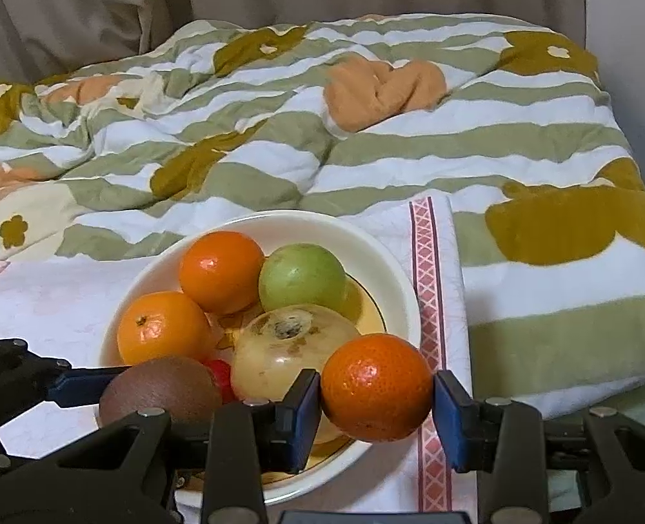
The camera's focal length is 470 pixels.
- the green-striped floral blanket near 366,141 depth (from camera): 758 mm
- depth at pixel 564,191: 473 mm
- nearest to cam (the white pink-bordered cloth near 44,296|the small orange mandarin near 376,396): The small orange mandarin
- larger camera distance pixel 214,26 or pixel 512,370: Pixel 214,26
- depth to pixel 181,402: 204 mm
- pixel 120,433 depth value: 86 mm
